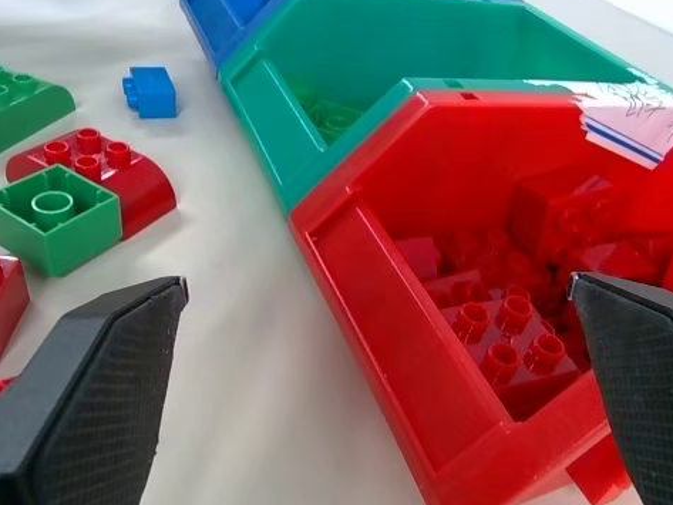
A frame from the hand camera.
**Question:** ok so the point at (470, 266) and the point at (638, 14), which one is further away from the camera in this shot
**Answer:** The point at (638, 14)

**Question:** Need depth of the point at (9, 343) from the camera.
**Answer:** 181 mm

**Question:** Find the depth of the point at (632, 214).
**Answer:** 253 mm

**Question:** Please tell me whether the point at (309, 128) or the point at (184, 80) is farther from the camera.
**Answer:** The point at (184, 80)

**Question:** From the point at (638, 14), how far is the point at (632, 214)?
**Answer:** 610 mm

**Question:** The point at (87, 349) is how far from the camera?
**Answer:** 70 mm

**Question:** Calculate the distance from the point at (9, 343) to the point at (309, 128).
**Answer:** 130 mm

